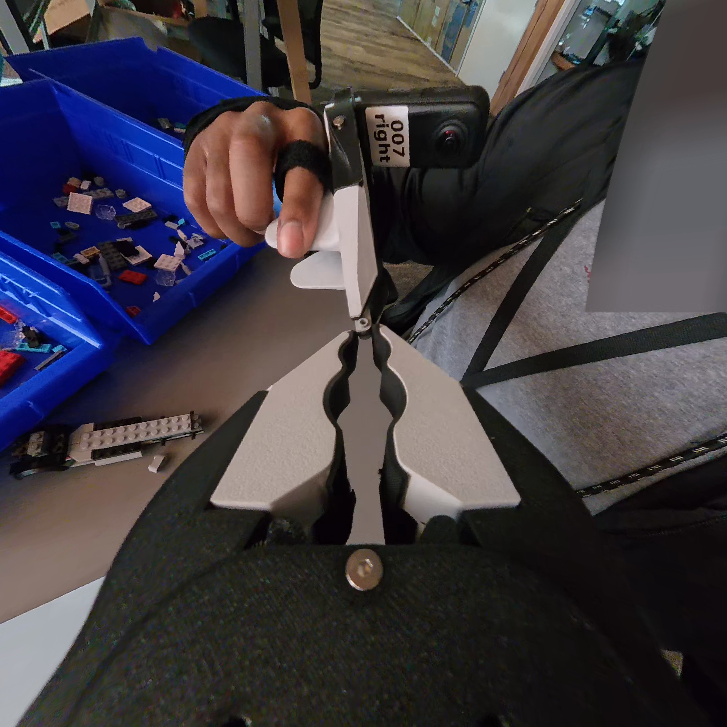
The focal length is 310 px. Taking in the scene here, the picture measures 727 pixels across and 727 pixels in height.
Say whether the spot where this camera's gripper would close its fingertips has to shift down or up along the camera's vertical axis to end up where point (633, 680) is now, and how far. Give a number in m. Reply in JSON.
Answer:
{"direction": "down", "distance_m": 0.058}

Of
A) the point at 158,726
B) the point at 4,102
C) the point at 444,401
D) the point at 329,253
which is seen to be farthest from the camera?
the point at 4,102

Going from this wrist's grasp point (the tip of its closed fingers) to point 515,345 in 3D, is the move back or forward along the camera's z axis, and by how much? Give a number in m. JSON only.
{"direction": "forward", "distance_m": 0.112}

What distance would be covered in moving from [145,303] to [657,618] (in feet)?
1.739

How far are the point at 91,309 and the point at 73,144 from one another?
0.302 m

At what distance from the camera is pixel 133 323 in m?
0.271

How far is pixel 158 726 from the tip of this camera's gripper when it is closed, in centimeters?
13.3

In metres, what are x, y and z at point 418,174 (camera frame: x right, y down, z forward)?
(0.070, -0.243, 0.392)

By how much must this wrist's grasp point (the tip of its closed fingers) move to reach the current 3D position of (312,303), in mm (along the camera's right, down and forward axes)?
(-70, -66, 263)

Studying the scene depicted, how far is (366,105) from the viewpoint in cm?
20.5

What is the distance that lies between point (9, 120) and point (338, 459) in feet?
1.831

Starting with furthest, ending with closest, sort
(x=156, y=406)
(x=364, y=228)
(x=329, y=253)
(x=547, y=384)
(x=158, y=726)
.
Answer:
(x=156, y=406)
(x=547, y=384)
(x=329, y=253)
(x=364, y=228)
(x=158, y=726)

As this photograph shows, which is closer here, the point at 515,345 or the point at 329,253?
the point at 329,253

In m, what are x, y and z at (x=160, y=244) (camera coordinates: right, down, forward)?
(-0.266, -0.156, 0.400)

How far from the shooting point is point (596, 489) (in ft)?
0.693

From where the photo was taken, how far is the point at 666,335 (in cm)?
19.8

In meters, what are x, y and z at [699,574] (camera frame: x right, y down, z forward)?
(0.201, 0.126, 0.182)

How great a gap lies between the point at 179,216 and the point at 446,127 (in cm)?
38.9

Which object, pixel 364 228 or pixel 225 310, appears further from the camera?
pixel 225 310

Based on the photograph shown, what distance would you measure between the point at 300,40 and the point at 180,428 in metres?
1.850

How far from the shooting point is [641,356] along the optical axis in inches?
8.09

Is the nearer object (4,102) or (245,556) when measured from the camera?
(245,556)

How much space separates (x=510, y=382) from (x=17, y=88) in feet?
1.991

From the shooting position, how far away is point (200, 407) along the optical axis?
0.306 meters

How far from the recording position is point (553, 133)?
0.910 feet

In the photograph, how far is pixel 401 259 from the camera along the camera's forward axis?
47.6 cm

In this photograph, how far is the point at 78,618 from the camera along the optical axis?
8.24 inches
